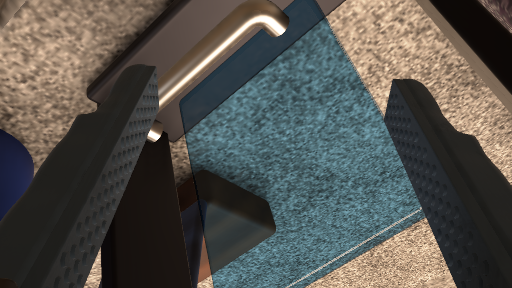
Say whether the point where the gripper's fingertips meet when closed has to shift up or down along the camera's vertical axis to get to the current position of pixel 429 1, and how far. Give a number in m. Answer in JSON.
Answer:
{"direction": "up", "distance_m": 0.050}

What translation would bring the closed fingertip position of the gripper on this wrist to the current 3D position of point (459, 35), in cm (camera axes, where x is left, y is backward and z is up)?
(-8.3, -3.9, 3.0)

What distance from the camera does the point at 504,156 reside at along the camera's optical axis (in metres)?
0.652

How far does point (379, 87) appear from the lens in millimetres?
488

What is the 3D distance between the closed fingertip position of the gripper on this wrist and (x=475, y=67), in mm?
135

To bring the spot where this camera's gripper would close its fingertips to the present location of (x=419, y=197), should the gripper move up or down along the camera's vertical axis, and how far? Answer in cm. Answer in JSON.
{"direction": "down", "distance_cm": 3.2}

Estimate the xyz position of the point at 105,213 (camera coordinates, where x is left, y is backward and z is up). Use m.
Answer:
(0.035, -0.110, -0.016)

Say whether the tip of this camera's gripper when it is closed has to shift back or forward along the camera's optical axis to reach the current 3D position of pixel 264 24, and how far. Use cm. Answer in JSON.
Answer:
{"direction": "forward", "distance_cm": 7.6}

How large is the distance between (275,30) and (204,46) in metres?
0.038

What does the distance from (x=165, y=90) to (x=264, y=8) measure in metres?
0.070

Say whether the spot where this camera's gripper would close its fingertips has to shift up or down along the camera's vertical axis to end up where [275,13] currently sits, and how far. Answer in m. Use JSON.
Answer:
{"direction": "up", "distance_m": 0.049}

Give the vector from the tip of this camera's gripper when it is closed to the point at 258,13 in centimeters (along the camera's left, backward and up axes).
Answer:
(0.5, -7.1, 4.8)

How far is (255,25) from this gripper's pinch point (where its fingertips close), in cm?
8.7

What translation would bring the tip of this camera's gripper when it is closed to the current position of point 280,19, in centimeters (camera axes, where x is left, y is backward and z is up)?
(-0.7, -7.7, 4.7)

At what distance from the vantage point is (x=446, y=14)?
0.213 meters

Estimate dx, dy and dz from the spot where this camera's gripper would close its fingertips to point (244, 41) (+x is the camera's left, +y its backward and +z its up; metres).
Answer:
(0.015, -0.219, 0.066)

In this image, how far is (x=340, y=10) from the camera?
0.405 metres

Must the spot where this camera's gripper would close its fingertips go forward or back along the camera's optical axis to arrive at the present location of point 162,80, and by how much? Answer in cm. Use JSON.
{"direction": "forward", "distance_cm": 9.4}

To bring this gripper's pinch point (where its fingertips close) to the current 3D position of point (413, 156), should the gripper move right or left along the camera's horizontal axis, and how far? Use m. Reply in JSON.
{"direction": "right", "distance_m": 0.040}
